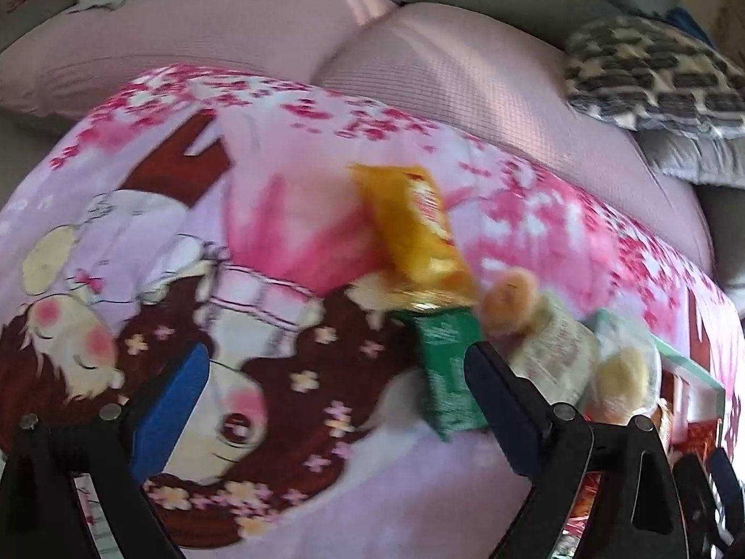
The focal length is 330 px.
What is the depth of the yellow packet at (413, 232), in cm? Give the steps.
Real span ~ 9.1 cm
Edge pixels: (394, 166), (437, 309)
Apparent span = sqrt((437 - 394)**2 + (309 - 166)**2) = 149 px
Depth = focal length * real span / apparent span = 330 * 9.1 / 149 = 20.2 cm
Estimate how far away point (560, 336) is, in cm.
15.4
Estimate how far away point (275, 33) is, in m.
0.421
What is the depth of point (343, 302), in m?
0.201
